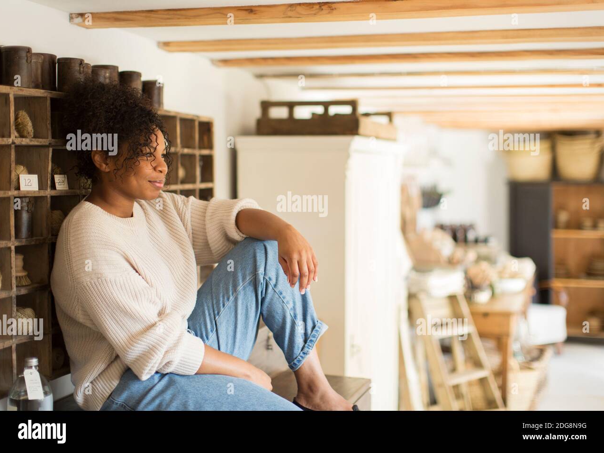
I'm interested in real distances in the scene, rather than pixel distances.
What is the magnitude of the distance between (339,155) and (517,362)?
83.4 inches

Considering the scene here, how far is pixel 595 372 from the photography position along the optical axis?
5198 millimetres

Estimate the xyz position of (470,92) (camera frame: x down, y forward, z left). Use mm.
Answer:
(-688, 3410, -864)

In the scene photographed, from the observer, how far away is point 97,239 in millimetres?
1514

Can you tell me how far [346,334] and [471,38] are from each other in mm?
1251

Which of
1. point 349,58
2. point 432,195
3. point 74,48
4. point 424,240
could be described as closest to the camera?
point 74,48

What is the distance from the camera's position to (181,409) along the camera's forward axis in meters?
1.53

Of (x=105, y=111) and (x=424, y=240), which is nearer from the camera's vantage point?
(x=105, y=111)

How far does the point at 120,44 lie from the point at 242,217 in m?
0.72

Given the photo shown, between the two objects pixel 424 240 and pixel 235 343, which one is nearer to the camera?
pixel 235 343

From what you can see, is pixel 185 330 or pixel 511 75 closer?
pixel 185 330

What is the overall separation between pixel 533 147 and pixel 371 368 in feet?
12.6

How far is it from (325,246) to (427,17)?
1195 mm

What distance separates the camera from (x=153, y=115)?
169cm

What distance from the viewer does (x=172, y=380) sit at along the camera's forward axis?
1556 mm

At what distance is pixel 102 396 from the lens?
158cm

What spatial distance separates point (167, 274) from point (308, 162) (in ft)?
3.66

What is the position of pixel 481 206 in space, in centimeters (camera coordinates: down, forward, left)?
(-19, 646, -174)

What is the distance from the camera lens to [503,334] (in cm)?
382

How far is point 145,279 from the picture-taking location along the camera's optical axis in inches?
62.4

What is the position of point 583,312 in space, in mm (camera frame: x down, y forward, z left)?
(784, 6101, -2581)

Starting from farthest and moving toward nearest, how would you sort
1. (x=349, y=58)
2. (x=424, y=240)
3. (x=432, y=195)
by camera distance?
(x=432, y=195) → (x=424, y=240) → (x=349, y=58)

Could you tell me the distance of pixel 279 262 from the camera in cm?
175
